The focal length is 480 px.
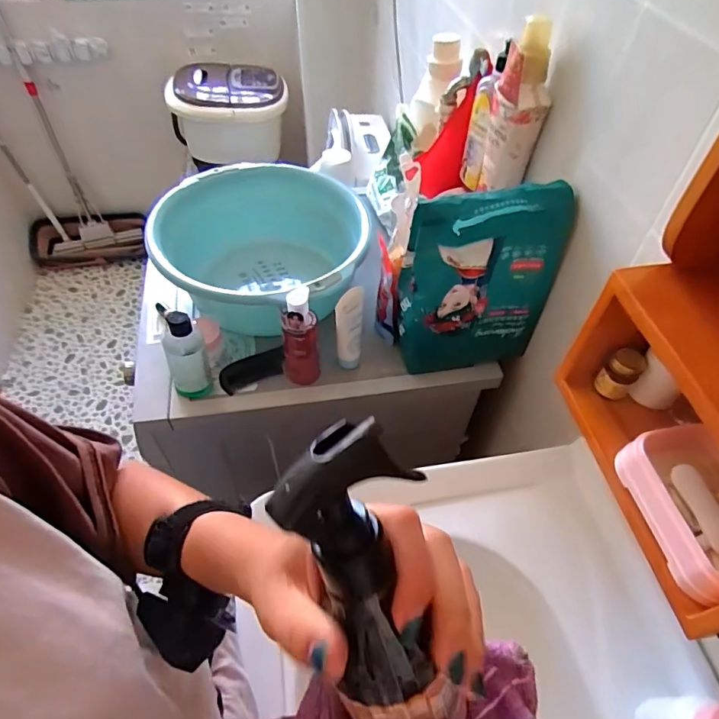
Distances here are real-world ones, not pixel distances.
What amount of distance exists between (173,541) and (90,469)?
7.8cm

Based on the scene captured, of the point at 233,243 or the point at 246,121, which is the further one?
the point at 246,121

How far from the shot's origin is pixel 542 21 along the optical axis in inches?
23.53

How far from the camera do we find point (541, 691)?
0.534m

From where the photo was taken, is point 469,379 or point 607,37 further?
point 469,379

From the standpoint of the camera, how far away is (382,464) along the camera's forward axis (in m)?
0.160

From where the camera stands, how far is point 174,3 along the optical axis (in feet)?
5.214

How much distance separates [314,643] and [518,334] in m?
0.669

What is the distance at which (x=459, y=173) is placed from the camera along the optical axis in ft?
2.730

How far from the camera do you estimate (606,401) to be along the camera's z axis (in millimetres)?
458

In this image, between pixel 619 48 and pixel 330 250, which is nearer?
pixel 619 48

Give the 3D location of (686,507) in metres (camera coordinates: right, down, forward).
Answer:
(0.259, 0.118, 0.374)

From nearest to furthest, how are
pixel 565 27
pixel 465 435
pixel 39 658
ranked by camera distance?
pixel 39 658
pixel 565 27
pixel 465 435

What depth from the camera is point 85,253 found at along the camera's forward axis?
6.468 ft

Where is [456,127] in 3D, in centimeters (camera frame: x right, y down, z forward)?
(15.6, -36.7, 79.6)

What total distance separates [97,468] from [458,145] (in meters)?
0.721

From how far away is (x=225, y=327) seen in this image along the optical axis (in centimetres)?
82.2

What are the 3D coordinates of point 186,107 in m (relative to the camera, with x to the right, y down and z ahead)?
(-0.531, -0.773, 1.559)

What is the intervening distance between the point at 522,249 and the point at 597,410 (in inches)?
10.53

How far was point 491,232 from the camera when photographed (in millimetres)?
613

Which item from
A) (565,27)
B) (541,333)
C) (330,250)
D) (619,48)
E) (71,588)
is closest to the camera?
(71,588)

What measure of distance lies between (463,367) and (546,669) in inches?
16.95

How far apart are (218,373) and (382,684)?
0.662 metres
